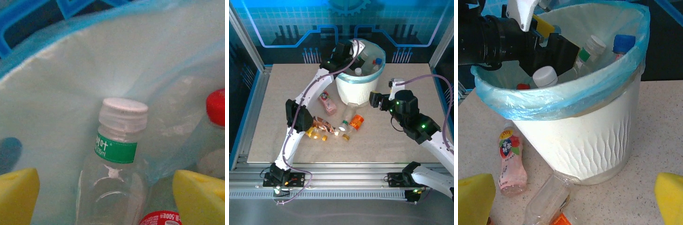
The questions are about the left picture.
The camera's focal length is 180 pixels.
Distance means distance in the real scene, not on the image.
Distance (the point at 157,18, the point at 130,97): 5.7 cm
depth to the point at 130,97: 14.2 cm
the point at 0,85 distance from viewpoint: 10.9 cm
